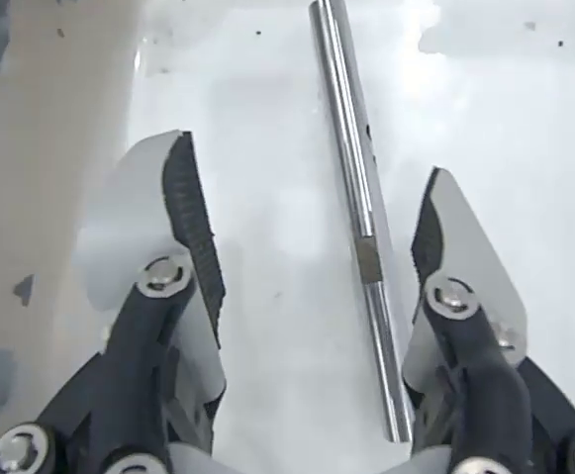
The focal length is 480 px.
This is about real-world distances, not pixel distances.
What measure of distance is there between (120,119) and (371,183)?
99 mm

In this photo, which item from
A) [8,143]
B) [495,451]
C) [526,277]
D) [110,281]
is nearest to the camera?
[495,451]

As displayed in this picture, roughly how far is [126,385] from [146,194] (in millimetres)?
43

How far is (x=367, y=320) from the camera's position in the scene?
170 millimetres

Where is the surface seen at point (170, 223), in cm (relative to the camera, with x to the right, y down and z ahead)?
(-2.4, -0.3, 9.8)

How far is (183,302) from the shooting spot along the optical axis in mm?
85

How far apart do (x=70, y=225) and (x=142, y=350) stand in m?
0.101

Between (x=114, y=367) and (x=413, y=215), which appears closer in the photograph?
(x=114, y=367)

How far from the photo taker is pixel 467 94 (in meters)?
0.161

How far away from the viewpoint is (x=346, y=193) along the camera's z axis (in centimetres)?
16.9

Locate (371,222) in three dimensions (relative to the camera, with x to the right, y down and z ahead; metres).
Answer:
(0.030, -0.005, 0.166)

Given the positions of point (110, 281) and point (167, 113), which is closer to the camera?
point (110, 281)

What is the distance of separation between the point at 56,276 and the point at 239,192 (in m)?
0.067

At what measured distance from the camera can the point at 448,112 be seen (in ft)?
0.534

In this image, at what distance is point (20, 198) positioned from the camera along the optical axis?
139 millimetres

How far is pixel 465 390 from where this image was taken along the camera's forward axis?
0.074 m

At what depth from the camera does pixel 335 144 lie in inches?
6.69

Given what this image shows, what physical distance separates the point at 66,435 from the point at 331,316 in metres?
0.107

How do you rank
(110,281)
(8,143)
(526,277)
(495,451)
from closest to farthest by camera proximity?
(495,451), (110,281), (8,143), (526,277)

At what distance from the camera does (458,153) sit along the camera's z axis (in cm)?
16.3

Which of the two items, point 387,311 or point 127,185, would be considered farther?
point 387,311

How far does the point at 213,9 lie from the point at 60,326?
0.419 feet

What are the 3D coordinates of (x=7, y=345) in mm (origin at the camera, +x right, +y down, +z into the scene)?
(-80, 31, 140)
